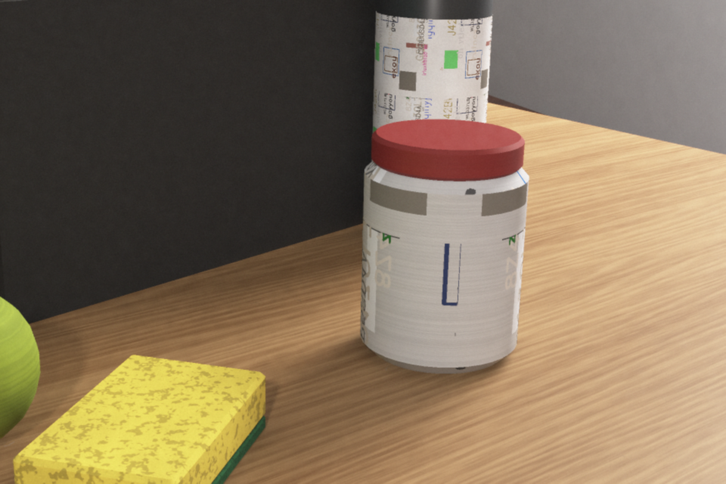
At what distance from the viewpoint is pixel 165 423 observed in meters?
0.436

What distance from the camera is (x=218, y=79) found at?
66.0 centimetres

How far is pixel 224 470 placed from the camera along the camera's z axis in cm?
44.5

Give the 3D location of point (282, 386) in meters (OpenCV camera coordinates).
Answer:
(-0.038, 0.069, 0.533)

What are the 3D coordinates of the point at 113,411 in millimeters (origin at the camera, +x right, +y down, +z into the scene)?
(-100, 67, 445)

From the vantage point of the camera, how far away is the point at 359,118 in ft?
2.505

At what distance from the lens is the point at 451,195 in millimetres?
517

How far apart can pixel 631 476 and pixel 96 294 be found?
1.043 feet

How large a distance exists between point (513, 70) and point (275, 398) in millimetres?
5029

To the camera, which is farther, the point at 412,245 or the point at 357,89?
the point at 357,89

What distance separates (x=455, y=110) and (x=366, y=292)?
0.197 metres

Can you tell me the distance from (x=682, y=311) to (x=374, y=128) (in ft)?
0.768

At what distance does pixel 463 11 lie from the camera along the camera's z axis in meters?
0.696

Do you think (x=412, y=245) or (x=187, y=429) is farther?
(x=412, y=245)

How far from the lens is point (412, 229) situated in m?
0.527

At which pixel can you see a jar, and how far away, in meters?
[443, 244], 0.525 meters

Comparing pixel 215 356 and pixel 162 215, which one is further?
pixel 162 215

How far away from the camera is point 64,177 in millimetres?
595
